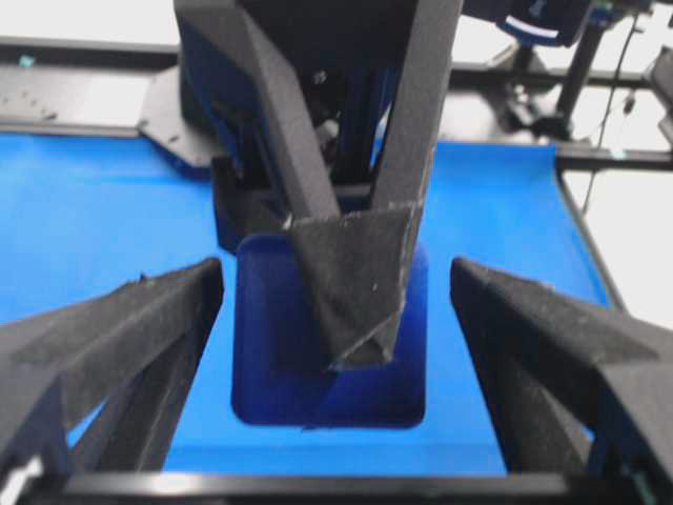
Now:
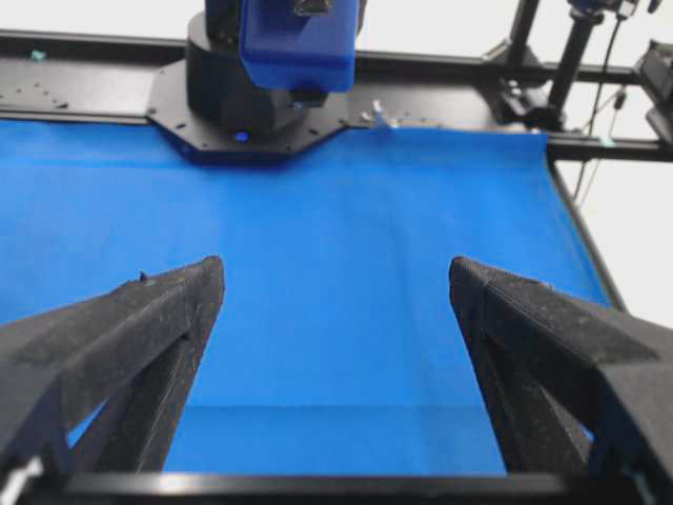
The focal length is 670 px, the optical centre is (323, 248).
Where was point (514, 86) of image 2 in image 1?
[521, 93]
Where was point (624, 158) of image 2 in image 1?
[631, 168]
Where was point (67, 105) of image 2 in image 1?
[56, 116]
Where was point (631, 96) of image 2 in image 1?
[639, 99]
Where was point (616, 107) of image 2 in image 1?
[625, 112]
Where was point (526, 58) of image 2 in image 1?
[533, 64]
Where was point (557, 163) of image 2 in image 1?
[565, 174]
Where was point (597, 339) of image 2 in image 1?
on the gripper
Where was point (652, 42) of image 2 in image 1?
[664, 48]
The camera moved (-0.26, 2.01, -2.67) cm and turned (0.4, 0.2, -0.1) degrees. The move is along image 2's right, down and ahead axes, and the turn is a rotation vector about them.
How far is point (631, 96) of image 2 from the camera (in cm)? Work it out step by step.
Same point in image 1: (639, 99)
Lens distortion: small
Corrected for the turn = (639, 99) rotated by (-0.4, -0.2, 0.1) degrees = (636, 105)
Shift in y = 105 - 96 = 9 px, too small to triangulate
Depth ~ 83.6 cm
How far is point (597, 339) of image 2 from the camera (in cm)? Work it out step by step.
Same point in image 1: it moves with the camera, so can't triangulate
Depth ~ 10.1 cm
